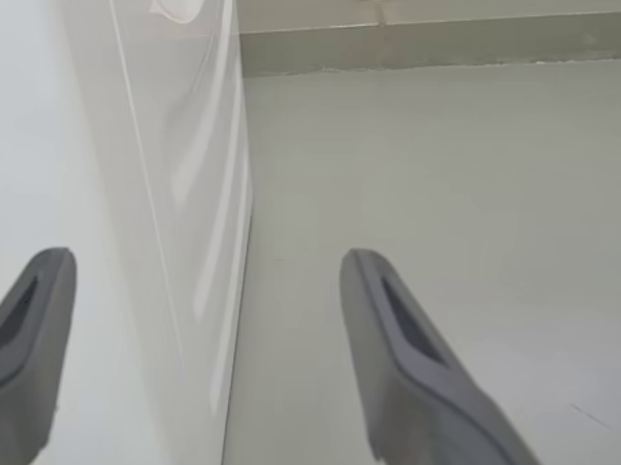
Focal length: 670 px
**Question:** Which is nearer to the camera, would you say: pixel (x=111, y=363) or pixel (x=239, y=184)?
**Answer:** Pretty sure it's pixel (x=111, y=363).

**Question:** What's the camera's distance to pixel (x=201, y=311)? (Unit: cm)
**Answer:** 43.1 cm.

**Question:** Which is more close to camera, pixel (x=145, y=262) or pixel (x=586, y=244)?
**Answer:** Pixel (x=145, y=262) is in front.

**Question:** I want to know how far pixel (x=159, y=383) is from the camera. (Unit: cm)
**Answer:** Roughly 31.7 cm.

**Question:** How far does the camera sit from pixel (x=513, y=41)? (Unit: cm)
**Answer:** 101.3 cm from the camera.

